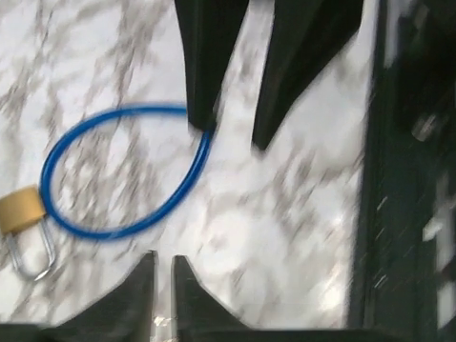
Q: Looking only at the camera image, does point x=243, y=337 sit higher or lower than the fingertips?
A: In the camera image, point x=243, y=337 appears lower than the fingertips.
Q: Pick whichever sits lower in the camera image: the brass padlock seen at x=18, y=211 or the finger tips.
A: In the camera image, the finger tips appear lower than the brass padlock seen at x=18, y=211.
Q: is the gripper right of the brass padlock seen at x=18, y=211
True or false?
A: True.
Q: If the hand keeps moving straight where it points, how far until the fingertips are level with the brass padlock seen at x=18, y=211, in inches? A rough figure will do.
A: 8 inches or so.
